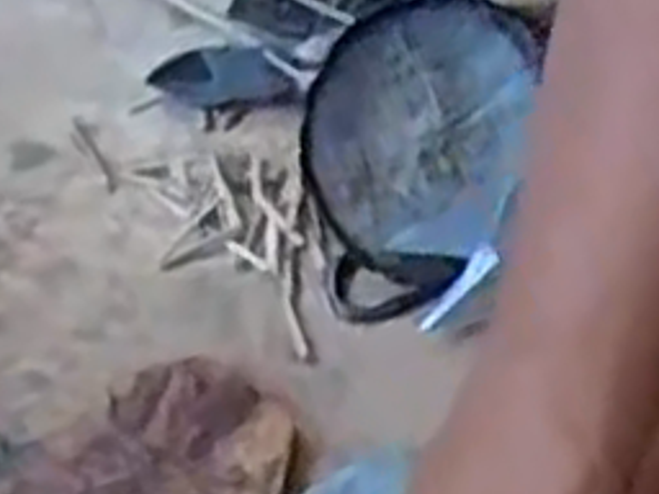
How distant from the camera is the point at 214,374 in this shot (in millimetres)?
556

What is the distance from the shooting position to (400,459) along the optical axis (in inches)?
18.23

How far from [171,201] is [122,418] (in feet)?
0.334

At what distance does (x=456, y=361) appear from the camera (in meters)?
0.570

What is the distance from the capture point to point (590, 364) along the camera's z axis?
329 millimetres

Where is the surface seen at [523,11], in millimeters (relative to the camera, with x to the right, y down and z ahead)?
(71, -85, 592)

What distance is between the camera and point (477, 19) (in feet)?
1.912

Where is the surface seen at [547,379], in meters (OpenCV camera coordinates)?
(0.044, 0.027, 0.327)

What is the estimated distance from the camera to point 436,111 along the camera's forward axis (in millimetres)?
583

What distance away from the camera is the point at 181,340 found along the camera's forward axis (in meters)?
0.570

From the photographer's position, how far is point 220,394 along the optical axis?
55.1 cm

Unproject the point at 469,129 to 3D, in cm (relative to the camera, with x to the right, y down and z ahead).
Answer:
(5.1, -4.2, 58.7)

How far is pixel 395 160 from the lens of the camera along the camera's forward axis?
0.581 metres
